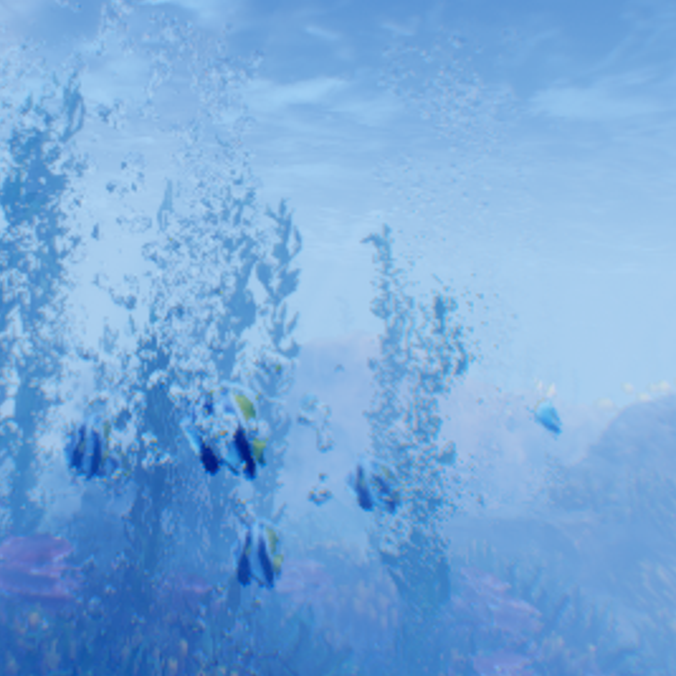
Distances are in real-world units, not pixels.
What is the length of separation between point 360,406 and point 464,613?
1264 cm

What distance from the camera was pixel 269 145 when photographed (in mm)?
31909

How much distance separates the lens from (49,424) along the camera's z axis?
35.6m

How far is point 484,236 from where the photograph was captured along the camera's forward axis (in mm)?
52408

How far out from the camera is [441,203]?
4233 cm

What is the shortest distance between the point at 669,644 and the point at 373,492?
10285 mm

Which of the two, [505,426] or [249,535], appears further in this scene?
[505,426]

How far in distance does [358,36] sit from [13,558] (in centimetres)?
1501

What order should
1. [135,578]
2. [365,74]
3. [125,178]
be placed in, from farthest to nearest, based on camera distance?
[125,178] > [365,74] > [135,578]

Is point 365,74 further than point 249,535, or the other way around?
point 365,74

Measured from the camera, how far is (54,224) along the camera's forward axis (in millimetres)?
13468

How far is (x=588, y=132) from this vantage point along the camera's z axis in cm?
2814

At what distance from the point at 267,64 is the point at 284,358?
403 inches

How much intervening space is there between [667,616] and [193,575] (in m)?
9.52

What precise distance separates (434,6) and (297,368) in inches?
551

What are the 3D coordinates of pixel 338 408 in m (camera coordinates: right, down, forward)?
(-0.27, 2.07, 27.55)

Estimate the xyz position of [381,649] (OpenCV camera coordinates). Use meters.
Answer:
(0.46, 4.68, 14.16)

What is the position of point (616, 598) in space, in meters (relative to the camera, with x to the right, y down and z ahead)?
(5.03, 4.74, 18.30)

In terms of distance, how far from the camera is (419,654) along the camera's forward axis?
12586mm

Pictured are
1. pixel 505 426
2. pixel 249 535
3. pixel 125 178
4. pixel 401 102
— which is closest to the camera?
pixel 249 535

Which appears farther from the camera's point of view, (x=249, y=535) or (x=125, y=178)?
(x=125, y=178)

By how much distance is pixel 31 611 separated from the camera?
31.7 feet

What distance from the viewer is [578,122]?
27021 mm
